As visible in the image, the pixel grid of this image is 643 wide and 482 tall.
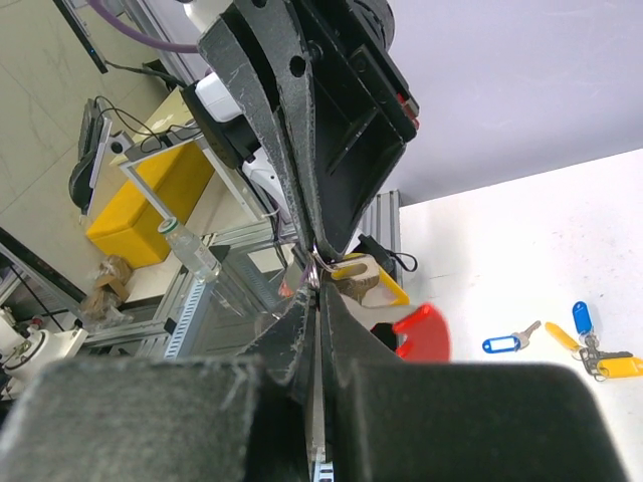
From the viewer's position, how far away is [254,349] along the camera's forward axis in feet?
0.27

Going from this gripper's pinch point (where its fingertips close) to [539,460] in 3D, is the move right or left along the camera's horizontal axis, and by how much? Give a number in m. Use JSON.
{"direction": "right", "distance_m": 0.018}

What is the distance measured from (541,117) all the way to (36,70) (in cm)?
283.8

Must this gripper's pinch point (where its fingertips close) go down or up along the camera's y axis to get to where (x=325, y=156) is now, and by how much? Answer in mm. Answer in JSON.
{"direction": "up", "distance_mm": 55}

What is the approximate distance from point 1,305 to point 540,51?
9.109 ft

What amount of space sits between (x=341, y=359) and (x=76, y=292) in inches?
111.78

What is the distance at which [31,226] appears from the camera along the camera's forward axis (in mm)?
2250

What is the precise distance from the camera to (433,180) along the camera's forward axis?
0.84 metres

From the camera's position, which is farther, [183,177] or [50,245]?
[183,177]

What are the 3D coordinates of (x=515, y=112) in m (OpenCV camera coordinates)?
(0.357, -0.242, 0.718)

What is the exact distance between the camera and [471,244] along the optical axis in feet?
2.22

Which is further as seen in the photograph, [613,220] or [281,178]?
[613,220]

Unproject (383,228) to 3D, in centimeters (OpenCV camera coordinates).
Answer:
(12.1, -3.0, 78.4)

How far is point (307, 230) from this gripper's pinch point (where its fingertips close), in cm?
2.4

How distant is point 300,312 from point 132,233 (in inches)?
103.76

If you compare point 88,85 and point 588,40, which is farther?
point 88,85

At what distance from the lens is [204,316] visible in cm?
87.8

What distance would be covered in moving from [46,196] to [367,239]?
98.64 inches

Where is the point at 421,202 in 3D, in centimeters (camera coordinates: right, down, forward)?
(22.3, -9.4, 88.7)

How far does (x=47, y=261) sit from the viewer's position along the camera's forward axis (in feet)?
7.57

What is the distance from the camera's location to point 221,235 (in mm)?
1041

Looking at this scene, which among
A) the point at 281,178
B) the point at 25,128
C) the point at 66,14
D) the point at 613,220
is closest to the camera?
the point at 281,178

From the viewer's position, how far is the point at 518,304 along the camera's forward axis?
0.56 meters

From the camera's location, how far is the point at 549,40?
628 millimetres

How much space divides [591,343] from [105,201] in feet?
9.72

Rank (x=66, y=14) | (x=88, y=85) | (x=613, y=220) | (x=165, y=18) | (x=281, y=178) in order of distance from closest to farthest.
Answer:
1. (x=281, y=178)
2. (x=66, y=14)
3. (x=613, y=220)
4. (x=165, y=18)
5. (x=88, y=85)

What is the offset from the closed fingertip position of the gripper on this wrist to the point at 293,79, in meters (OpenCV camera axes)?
(-0.011, -0.086, 0.012)
